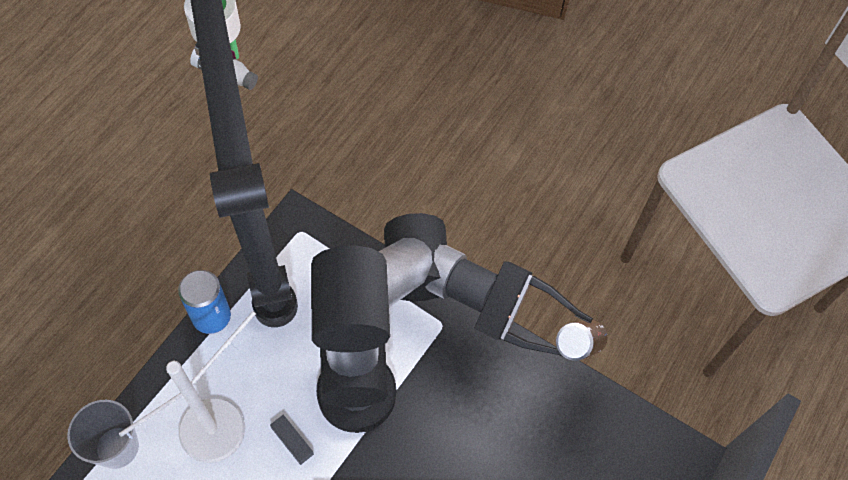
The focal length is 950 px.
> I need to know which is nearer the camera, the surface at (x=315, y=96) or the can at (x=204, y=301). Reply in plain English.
The can at (x=204, y=301) sits closer.
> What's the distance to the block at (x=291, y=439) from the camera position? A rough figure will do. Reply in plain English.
It's about 5 feet away.
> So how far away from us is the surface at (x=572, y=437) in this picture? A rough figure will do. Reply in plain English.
Somewhere near 5 feet.
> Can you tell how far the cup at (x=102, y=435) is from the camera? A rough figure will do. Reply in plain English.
Approximately 5 feet.
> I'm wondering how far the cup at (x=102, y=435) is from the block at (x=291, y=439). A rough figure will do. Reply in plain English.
Close to 1 foot.
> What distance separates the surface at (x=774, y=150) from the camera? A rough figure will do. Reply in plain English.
7 feet, roughly.
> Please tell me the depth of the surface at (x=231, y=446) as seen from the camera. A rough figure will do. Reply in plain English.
It's 5 feet away.
